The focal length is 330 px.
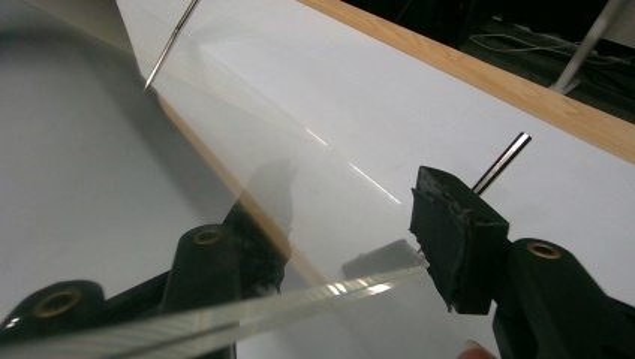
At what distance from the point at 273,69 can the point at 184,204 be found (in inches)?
6.34

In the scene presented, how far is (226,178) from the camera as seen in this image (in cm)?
20.7

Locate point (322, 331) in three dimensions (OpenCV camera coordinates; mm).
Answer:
(3, 66, 141)

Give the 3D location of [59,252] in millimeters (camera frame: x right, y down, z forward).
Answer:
(-135, 38, 170)

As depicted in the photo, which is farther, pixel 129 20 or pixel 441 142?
pixel 129 20

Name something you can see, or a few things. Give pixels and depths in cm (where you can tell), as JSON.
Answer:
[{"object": "rod", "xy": [499, 162]}, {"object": "plate", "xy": [300, 186], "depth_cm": 20.4}]

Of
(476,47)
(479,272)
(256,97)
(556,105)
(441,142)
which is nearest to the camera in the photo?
(479,272)

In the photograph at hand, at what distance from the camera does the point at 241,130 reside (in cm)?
23.9

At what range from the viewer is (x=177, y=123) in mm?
244

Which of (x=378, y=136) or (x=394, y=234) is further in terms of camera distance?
(x=378, y=136)

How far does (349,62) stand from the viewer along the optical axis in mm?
308

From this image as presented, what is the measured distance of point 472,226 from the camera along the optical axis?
7.3 cm

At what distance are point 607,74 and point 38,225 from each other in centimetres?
206.1

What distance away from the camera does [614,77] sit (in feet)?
4.876

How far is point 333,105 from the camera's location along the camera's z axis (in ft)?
0.858

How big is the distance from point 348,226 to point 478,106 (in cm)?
16.1

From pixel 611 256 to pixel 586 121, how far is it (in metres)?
0.164

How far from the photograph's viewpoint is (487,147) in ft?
0.757
